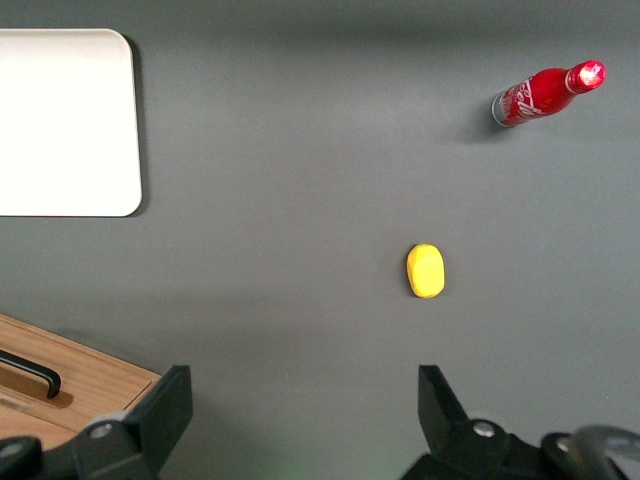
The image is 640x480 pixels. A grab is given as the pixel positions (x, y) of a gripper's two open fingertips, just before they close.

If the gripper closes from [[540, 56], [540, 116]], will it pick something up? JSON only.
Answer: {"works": false, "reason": "misses"}

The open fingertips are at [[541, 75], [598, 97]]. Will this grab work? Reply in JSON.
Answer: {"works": true}

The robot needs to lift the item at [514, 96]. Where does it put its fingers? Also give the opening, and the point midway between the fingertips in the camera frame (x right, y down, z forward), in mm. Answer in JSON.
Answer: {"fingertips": [[558, 61], [572, 108]], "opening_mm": 51, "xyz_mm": [253, -163, 400]}

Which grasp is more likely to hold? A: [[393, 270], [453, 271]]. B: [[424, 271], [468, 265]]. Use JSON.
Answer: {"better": "A", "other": "finger_hits_object"}

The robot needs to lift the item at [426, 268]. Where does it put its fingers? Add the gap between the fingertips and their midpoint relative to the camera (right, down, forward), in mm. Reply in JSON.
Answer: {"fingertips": [[399, 271], [446, 266]], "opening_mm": 70, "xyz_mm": [147, 43, 572]}

